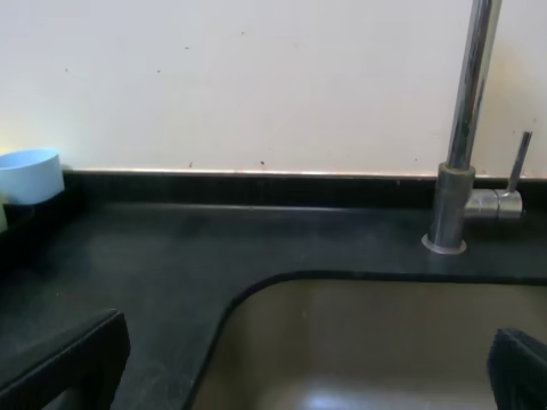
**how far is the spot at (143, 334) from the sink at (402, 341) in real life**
In the real scene, the sink at (402, 341) and the spot at (143, 334) are separated by 272 mm, point to point.

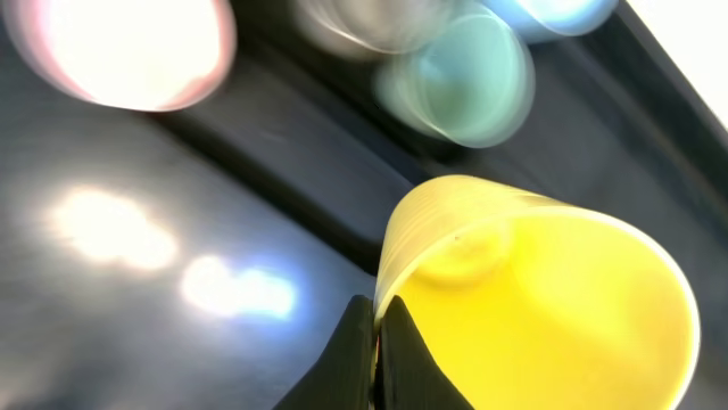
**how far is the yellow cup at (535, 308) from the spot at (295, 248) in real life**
In the real scene, the spot at (295, 248) and the yellow cup at (535, 308) are separated by 187 mm, point to point.

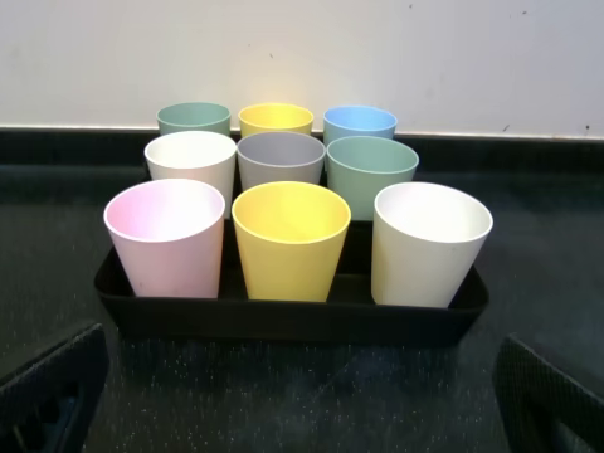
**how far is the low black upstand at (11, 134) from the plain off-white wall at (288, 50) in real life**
In the real scene, the plain off-white wall at (288, 50) and the low black upstand at (11, 134) are separated by 330 mm, point to point.

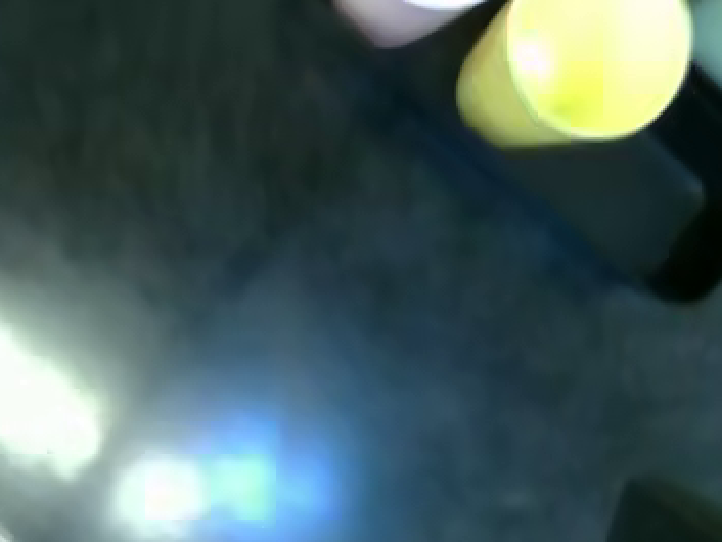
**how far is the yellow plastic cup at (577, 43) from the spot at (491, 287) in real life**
In the real scene, the spot at (491, 287) and the yellow plastic cup at (577, 43) are separated by 119 mm, point to point.

